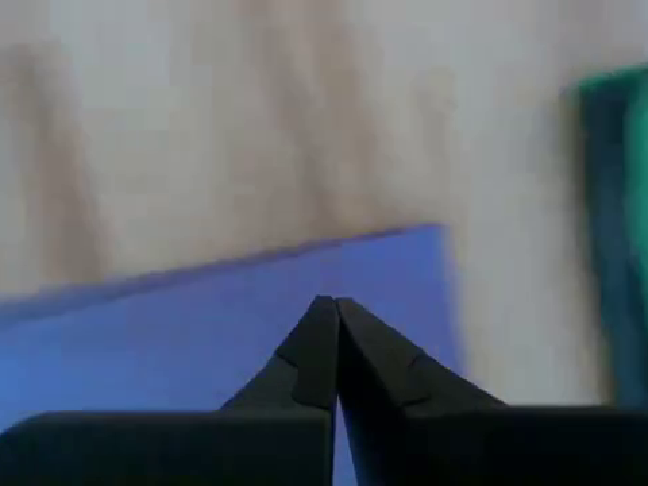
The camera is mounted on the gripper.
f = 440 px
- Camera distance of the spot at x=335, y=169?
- ~0.17 m.
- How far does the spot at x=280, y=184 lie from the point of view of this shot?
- ~0.17 m.
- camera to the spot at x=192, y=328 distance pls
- ~0.17 m.
